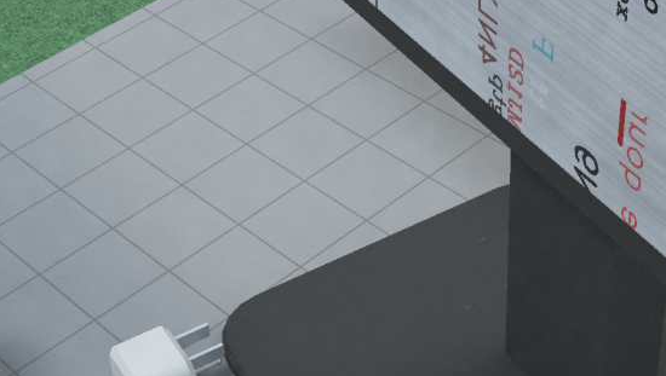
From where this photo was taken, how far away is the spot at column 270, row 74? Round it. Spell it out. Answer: Seventy-two centimetres.
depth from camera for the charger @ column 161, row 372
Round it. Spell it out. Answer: Fifty-four centimetres.
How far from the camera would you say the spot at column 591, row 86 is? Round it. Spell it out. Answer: Forty-one centimetres.
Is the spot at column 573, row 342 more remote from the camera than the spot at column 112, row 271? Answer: No.
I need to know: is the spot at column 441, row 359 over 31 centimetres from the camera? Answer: Yes.
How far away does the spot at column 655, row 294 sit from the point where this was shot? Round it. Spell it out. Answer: Forty-eight centimetres.
